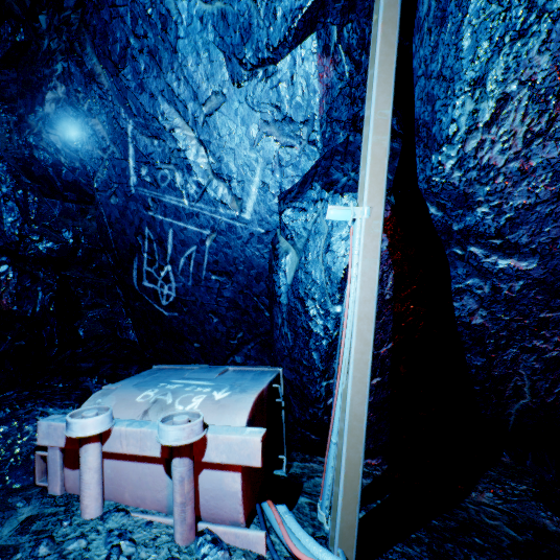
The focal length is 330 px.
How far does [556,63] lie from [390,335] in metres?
1.91

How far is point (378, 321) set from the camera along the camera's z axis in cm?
266

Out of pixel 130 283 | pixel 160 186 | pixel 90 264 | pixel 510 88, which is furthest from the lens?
pixel 90 264

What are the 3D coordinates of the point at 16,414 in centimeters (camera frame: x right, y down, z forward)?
(-239, 121, 298)

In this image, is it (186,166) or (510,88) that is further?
(186,166)

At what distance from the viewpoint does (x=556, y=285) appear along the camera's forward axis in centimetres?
207

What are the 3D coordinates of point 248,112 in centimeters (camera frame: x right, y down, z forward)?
(-26, -135, 264)

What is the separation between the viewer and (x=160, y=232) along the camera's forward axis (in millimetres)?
3376

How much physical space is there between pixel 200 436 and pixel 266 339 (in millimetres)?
1770

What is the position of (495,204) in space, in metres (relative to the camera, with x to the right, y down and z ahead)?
(1.19, -0.42, 1.88)

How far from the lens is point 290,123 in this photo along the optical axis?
260 centimetres

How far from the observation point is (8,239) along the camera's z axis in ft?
16.3

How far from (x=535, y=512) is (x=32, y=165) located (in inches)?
246

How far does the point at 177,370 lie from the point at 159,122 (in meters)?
2.27

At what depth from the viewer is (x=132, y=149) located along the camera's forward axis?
3.05 meters

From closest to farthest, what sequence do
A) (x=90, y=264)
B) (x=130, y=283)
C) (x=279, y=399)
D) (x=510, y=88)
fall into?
1. (x=510, y=88)
2. (x=279, y=399)
3. (x=130, y=283)
4. (x=90, y=264)

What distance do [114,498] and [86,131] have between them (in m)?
3.11

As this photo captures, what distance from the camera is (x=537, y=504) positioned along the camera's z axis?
2.69 meters

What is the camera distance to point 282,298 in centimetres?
292

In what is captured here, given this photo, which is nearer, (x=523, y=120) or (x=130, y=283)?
(x=523, y=120)

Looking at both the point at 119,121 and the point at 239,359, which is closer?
the point at 119,121

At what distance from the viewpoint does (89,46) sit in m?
2.76

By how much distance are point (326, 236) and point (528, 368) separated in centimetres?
175
